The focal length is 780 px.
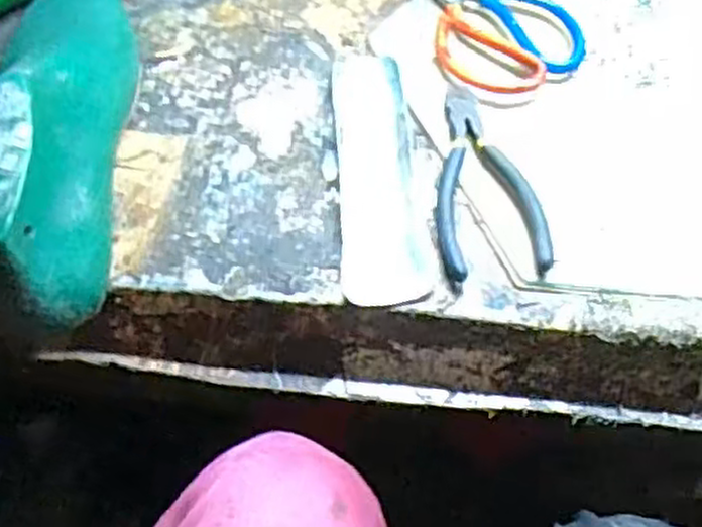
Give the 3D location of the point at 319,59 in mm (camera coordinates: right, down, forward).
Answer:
(-23, -148, 567)

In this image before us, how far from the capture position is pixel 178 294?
0.472m

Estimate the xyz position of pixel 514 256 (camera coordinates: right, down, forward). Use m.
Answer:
(0.099, -0.004, 0.466)

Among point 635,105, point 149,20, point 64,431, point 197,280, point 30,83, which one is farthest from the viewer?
point 64,431

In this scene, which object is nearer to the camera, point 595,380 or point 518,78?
point 595,380

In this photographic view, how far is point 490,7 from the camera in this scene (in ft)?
1.879

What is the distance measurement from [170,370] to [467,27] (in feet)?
1.035

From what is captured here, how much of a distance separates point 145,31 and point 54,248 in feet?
0.772

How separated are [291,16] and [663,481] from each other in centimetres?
70.9

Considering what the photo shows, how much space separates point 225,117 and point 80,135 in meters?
0.117

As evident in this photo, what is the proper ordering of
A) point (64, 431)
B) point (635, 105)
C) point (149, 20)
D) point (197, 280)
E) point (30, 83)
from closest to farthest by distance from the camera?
1. point (30, 83)
2. point (197, 280)
3. point (635, 105)
4. point (149, 20)
5. point (64, 431)

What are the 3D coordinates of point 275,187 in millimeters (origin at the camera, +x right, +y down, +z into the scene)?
(-48, -49, 505)

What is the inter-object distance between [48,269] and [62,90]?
0.345ft

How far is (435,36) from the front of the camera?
562 millimetres

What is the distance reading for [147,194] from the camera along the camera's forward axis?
505mm

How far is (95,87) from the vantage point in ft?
1.556

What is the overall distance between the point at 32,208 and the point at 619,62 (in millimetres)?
394

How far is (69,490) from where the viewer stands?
30.01 inches

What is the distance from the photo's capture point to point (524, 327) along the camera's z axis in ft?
1.468

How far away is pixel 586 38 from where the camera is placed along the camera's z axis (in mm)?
558

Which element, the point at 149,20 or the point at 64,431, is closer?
the point at 149,20

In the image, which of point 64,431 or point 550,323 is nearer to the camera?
point 550,323

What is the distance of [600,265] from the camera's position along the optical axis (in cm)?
45.9
